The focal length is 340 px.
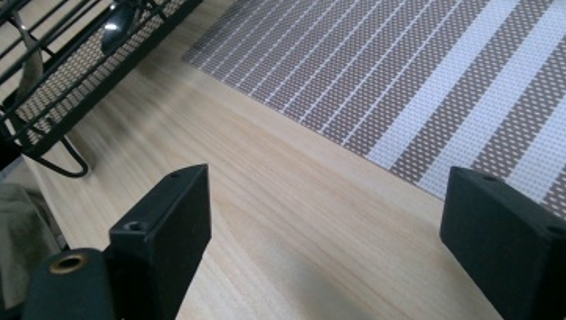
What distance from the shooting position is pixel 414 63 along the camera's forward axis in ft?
0.479

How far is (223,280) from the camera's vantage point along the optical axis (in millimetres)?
131

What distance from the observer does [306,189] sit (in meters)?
0.137

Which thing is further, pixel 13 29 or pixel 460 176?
pixel 13 29

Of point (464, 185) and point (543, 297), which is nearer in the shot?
point (543, 297)

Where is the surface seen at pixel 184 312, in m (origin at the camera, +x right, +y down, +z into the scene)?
(-0.037, 0.058, 0.131)

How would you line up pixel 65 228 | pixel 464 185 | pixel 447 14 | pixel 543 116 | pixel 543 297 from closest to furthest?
pixel 543 297, pixel 464 185, pixel 543 116, pixel 447 14, pixel 65 228

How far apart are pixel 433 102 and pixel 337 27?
2.86 inches

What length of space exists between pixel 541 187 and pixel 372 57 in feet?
0.288

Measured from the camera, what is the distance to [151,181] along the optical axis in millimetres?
177

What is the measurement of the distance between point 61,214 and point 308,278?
15.3cm

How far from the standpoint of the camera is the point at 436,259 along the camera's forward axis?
0.344 ft

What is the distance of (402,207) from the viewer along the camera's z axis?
11.8 cm

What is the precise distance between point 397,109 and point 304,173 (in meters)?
0.046

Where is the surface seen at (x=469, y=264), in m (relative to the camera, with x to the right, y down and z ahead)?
(0.044, 0.025, 0.079)

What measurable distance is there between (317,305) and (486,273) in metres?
0.056

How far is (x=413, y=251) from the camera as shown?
10.9 cm

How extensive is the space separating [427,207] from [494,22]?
0.289 feet

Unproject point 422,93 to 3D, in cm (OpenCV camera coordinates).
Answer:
(5.7, -2.7, 13.7)

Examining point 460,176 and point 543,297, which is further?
point 460,176

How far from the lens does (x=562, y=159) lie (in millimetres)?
105

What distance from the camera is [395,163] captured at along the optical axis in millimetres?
127

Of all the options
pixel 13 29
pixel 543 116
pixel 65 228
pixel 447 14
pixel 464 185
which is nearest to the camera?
pixel 464 185
